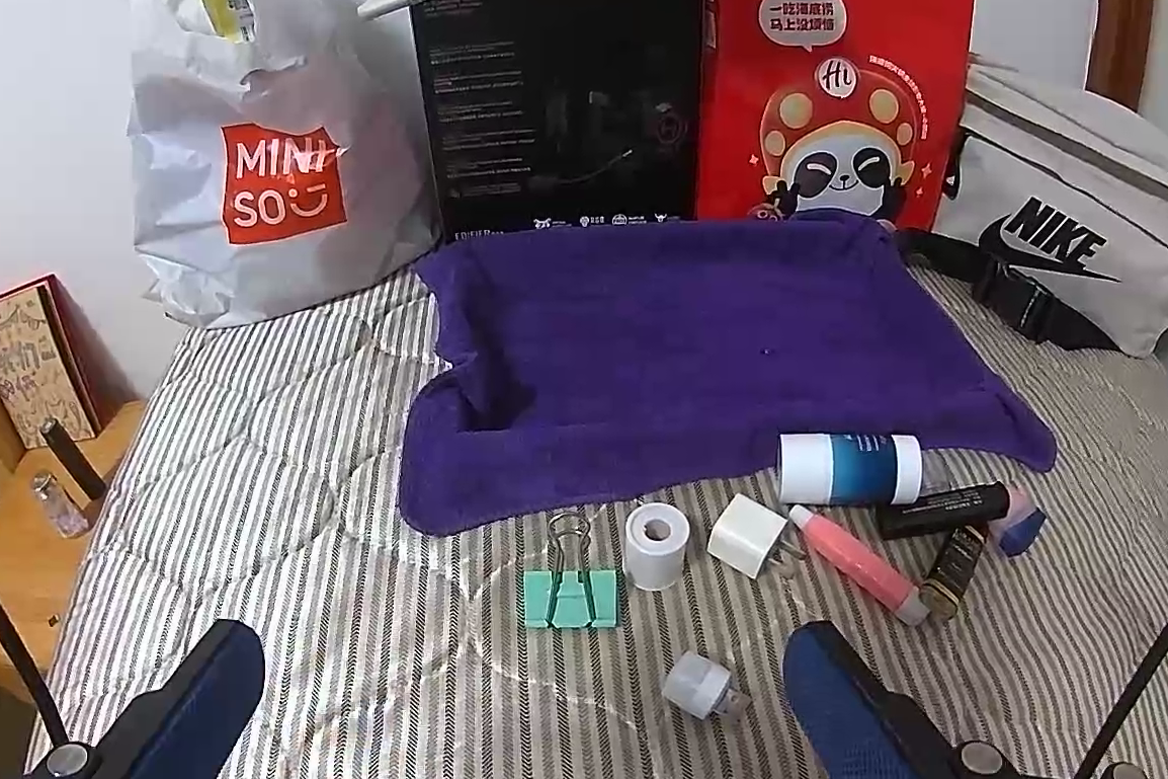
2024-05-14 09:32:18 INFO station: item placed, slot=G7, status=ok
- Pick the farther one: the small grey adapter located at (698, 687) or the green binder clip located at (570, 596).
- the green binder clip
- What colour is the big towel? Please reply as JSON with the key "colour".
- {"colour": "purple"}
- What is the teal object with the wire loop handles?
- A binder clip
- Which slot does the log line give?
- G7
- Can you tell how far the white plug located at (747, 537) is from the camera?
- 0.266 metres
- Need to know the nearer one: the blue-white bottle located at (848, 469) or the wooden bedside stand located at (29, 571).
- the blue-white bottle
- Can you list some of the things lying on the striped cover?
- Towel, binder clip, white roll, bottle, plugs, tubes
